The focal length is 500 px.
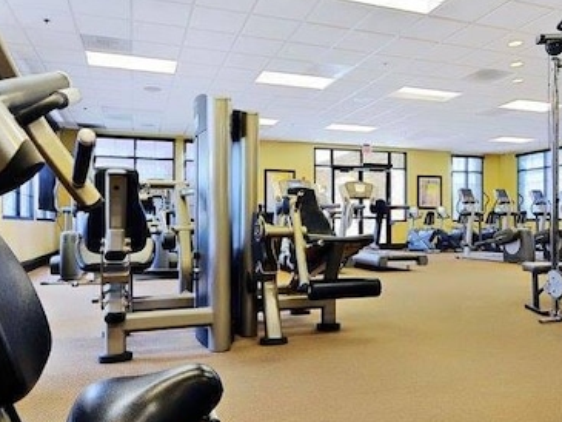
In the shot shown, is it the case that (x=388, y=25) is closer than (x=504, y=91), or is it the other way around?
(x=388, y=25)

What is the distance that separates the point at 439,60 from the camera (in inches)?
269

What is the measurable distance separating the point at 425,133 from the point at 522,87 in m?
4.36

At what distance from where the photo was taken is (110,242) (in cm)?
327

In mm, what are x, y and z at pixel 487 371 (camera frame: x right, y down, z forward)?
(1096, 853, 2539)

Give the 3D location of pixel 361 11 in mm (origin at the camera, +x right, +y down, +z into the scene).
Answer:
(872, -2142, 5325)

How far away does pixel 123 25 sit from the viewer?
19.2 feet

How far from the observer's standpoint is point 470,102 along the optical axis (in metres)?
9.09

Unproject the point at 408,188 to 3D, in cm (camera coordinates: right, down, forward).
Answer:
(398, -69, 1513)

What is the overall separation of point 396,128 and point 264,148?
384 cm

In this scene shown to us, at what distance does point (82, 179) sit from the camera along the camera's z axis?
1.00m

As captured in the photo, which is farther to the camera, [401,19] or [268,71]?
[268,71]

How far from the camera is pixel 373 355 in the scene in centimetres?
294

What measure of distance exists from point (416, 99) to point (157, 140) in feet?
23.5

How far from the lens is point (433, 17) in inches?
213

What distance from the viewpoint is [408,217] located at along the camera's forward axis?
12.2 m

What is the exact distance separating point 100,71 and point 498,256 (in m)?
7.62

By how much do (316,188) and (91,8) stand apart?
300 centimetres

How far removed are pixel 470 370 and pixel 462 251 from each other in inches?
345

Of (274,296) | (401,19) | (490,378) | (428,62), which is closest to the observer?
(490,378)

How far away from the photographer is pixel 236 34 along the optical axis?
19.9 feet

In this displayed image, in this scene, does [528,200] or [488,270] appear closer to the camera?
[488,270]

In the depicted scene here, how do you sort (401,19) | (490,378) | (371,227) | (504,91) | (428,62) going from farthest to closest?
(371,227) → (504,91) → (428,62) → (401,19) → (490,378)
